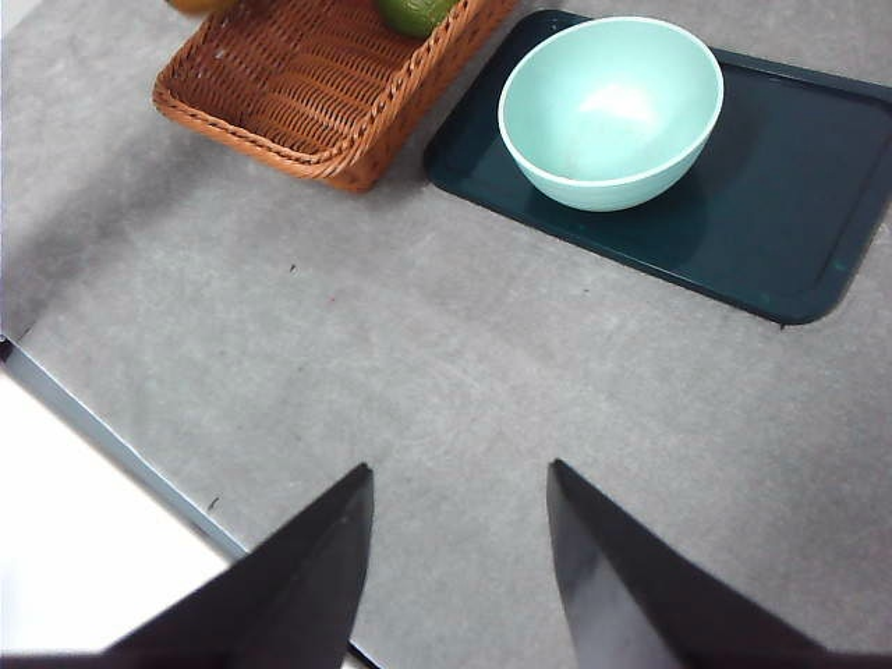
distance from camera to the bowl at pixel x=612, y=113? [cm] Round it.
I'd estimate 40 centimetres.
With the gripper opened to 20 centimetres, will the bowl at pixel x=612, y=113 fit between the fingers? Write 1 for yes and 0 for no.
1
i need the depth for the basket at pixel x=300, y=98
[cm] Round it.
49 centimetres from the camera.
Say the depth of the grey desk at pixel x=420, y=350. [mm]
376 millimetres from the camera.
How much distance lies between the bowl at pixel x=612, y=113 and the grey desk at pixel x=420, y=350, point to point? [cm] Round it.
19 centimetres
